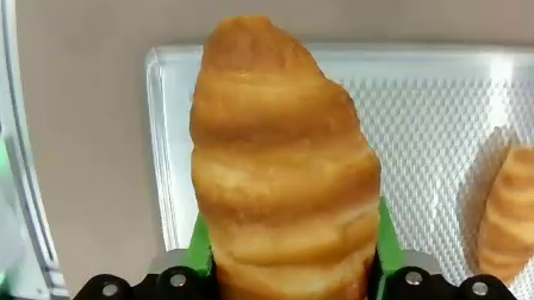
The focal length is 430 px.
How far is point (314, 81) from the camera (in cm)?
10.5
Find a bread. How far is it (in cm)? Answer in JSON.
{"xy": [285, 167], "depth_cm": 9.9}
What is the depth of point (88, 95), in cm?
30.2
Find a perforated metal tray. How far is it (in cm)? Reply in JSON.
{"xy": [441, 110], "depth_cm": 32.6}
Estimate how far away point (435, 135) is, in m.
0.331
